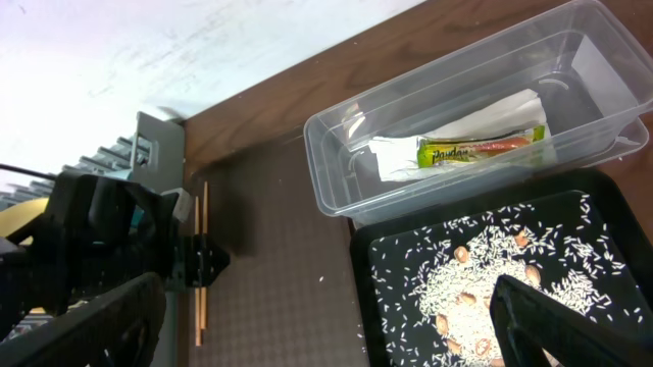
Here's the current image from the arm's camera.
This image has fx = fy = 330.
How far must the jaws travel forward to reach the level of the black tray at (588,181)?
23.6 cm
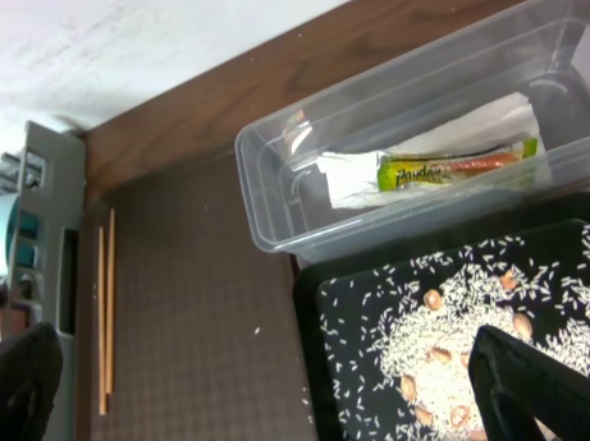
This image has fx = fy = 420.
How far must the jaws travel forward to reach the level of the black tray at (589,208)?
23.7 cm
